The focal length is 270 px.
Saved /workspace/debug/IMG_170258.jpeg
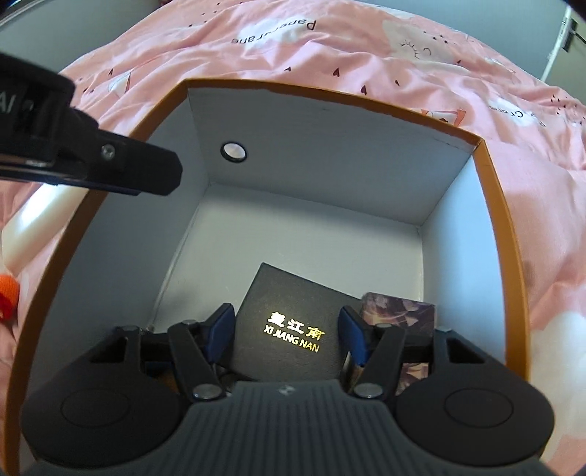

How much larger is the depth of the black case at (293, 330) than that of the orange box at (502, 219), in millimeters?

45 mm

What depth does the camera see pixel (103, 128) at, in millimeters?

249 mm

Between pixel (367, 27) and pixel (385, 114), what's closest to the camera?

pixel (385, 114)

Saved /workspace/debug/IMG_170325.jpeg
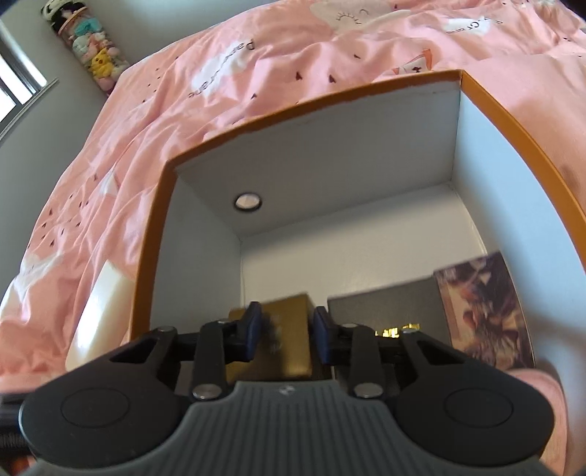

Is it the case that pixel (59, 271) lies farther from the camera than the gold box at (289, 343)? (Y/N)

Y

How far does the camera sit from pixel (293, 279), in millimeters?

223 mm

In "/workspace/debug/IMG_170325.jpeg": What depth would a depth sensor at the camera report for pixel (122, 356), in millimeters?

67 mm

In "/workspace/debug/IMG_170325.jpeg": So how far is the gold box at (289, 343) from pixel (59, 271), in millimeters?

360 mm

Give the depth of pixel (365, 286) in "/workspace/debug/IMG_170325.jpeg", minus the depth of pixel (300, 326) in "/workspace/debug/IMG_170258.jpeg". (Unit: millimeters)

38 mm

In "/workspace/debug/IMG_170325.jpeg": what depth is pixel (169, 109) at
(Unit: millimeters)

456 mm

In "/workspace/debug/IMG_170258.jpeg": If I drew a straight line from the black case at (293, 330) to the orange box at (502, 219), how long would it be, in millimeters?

137 mm

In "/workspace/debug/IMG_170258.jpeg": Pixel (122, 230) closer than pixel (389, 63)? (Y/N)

Y

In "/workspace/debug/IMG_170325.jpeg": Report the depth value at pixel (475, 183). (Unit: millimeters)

166 mm

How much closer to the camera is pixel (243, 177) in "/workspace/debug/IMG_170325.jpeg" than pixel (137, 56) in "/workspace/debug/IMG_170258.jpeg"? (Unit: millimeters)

191 mm

